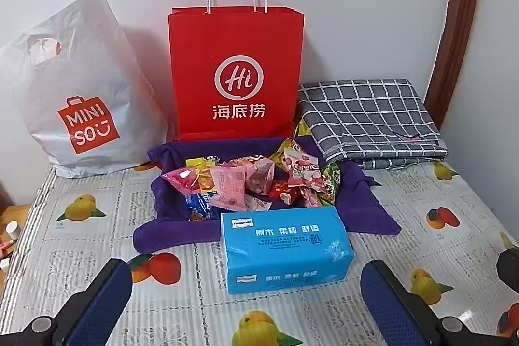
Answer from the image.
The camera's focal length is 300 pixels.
(1) Distance from camera: which is greater, the grey checked cloth at (378, 124) or the white MINISO plastic bag at (78, 85)?
[1] the grey checked cloth
[2] the white MINISO plastic bag
Solution: [1] the grey checked cloth
(2) I'm about to grab the blue tissue pack. How wide is it?
[1] 11 inches
[2] 7 inches
[3] 4 inches
Solution: [3] 4 inches
(3) Need depth of the blue tissue pack from the camera.
[1] 21 inches
[2] 34 inches
[3] 13 inches
Solution: [3] 13 inches
